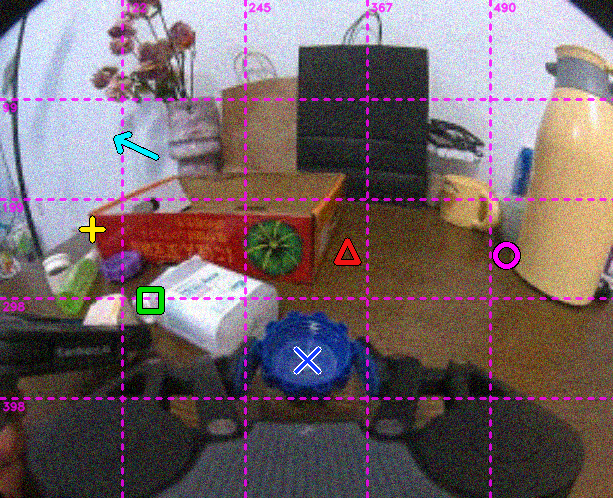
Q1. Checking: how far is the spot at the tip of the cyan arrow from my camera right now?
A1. 0.735 metres

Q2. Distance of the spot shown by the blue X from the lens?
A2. 0.138 metres

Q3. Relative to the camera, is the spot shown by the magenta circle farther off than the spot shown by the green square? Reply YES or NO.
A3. YES

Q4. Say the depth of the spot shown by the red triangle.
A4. 0.346 metres

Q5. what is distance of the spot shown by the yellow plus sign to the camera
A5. 0.317 metres

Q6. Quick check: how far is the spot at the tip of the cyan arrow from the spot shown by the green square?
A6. 0.912 metres

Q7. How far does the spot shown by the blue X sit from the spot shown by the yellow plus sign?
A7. 0.370 metres

